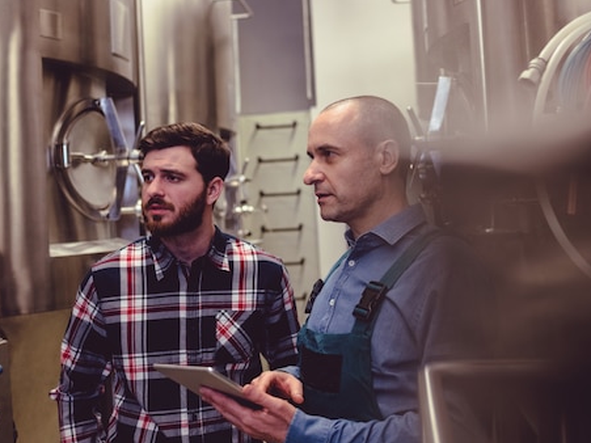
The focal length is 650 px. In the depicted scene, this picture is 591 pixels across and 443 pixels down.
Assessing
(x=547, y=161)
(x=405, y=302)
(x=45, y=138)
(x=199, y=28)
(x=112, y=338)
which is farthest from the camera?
(x=199, y=28)

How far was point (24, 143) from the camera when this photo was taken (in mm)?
1759

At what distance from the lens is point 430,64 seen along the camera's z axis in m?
1.25

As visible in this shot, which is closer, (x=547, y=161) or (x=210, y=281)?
(x=547, y=161)

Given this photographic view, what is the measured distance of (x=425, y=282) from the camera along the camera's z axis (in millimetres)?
1016

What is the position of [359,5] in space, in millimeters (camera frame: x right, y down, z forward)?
(239, -804, 2400)

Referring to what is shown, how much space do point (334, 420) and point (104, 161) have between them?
1.41 m

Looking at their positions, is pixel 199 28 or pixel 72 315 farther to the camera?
pixel 199 28

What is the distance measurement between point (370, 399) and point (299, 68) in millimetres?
4145

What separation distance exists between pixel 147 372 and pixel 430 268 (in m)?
0.69

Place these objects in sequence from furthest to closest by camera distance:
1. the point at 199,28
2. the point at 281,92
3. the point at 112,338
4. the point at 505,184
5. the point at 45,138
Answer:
the point at 281,92
the point at 199,28
the point at 45,138
the point at 112,338
the point at 505,184

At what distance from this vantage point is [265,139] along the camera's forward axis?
4.61 metres

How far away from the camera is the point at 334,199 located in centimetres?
116

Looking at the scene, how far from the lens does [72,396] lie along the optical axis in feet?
4.70

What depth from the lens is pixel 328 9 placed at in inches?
80.8

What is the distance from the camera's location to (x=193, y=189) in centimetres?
155

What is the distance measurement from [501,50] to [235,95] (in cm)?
317

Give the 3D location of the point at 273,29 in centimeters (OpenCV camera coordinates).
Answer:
(-18, -151, 507)

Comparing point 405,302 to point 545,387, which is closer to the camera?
point 545,387

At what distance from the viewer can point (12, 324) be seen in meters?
1.88

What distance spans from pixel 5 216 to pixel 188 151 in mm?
550

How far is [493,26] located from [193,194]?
0.94 m

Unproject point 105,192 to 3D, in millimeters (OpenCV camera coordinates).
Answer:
(-639, -100, 2184)
